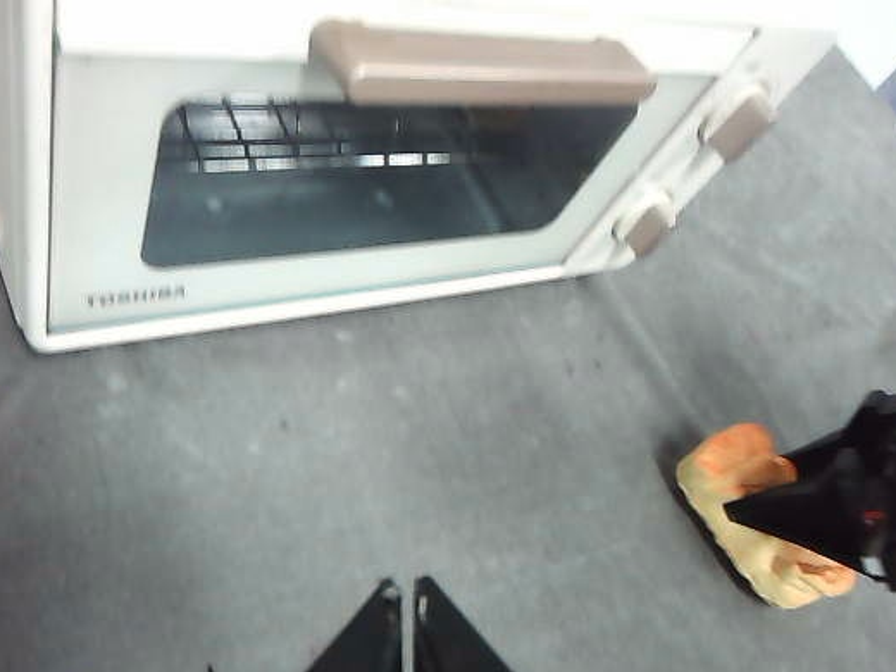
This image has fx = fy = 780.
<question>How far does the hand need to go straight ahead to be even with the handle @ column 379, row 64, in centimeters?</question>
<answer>About 14.6 cm.</answer>
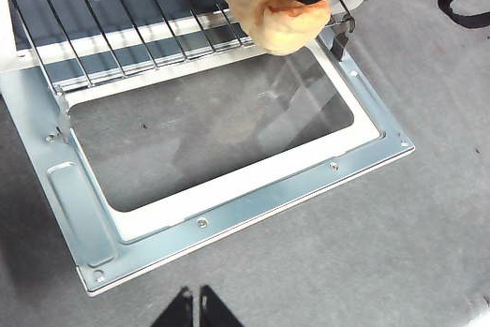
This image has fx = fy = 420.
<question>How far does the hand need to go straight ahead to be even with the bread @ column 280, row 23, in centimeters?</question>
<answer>About 18.8 cm.</answer>
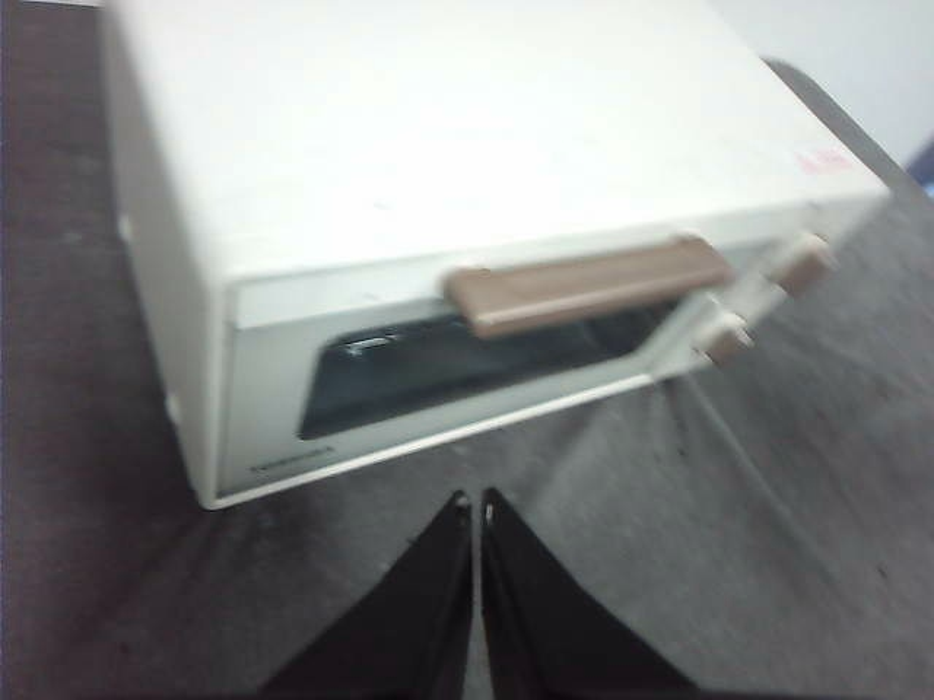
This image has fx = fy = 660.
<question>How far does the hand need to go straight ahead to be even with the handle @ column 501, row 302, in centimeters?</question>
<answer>About 11.8 cm.</answer>
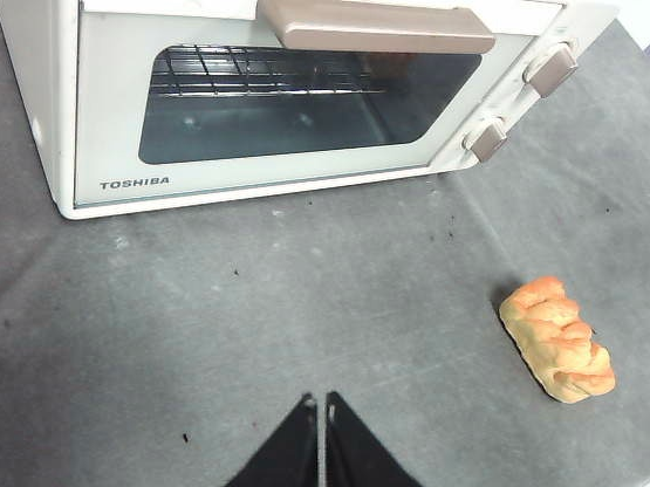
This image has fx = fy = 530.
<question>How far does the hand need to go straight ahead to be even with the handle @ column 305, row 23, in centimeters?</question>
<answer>About 14.3 cm.</answer>
